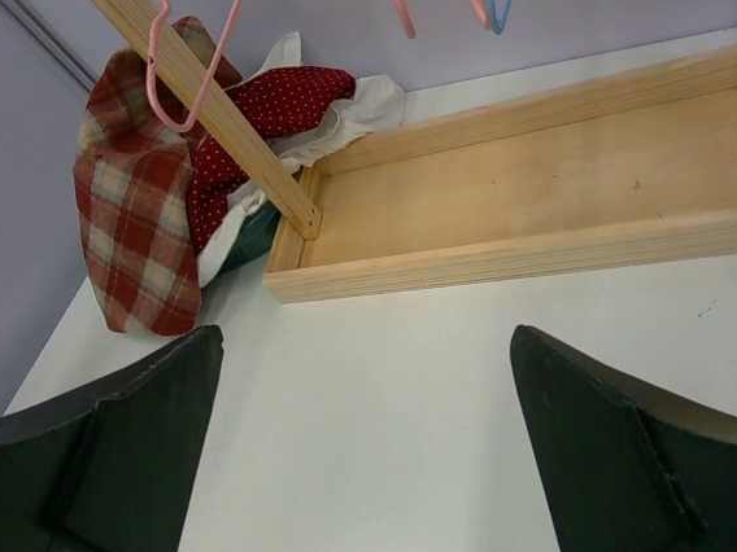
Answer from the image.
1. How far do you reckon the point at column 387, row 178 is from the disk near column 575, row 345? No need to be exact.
not in this picture
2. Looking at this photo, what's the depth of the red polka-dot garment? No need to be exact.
roughly 68 cm
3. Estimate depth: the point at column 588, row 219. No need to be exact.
roughly 55 cm
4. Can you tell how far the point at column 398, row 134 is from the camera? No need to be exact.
roughly 70 cm
